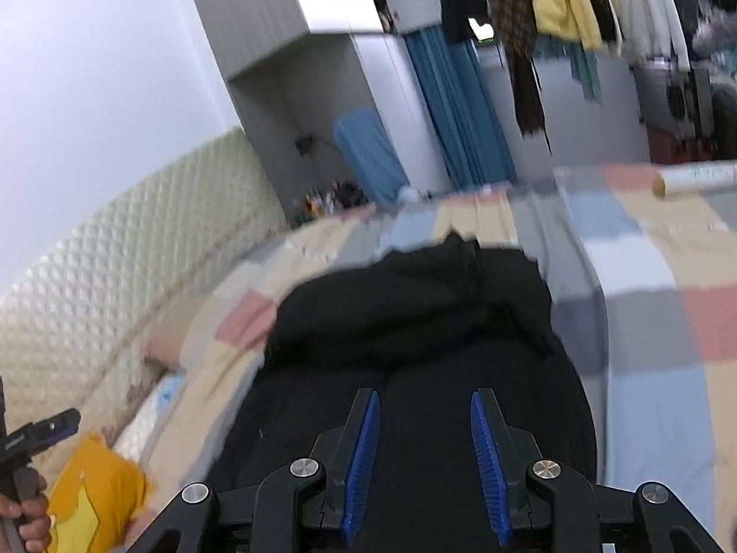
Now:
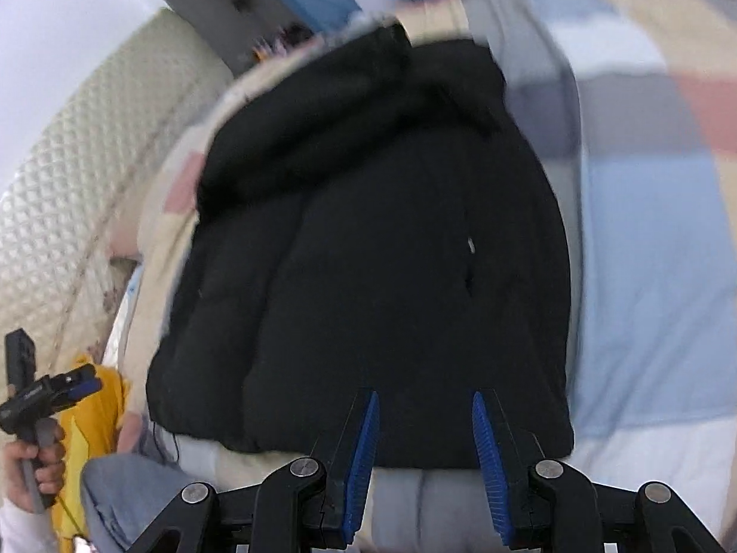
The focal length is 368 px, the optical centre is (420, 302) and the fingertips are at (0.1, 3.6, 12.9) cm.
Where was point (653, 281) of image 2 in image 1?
[653, 464]
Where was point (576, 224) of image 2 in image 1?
[602, 428]
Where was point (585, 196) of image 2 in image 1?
[609, 406]
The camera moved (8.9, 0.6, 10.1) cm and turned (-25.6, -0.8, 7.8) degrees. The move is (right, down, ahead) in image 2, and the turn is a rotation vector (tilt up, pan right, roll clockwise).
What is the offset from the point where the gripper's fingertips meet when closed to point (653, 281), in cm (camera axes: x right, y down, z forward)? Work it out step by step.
In image 1: (653, 464)
Lens distortion: too large to triangulate
Estimated depth ≈ 23.8 cm
Right of the camera ≈ 17.6 cm
Down from the camera ≈ -1.6 cm
Offset = (right, down, depth) - fingertips = (17.6, -1.6, 23.8) - (0.1, 3.6, 12.9) = (17.5, -5.2, 10.9) cm
Would closing now pinch that exact spot? no
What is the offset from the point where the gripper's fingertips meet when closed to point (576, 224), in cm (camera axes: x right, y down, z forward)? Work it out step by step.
In image 1: (602, 428)
Lens distortion: too large to triangulate
Estimated depth ≈ 27.6 cm
Right of the camera ≈ 12.7 cm
Down from the camera ≈ -6.4 cm
Offset = (right, down, depth) - fingertips = (12.7, -6.4, 27.6) - (0.1, 3.6, 12.9) = (12.6, -10.0, 14.7) cm
Would closing now pinch that exact spot? no
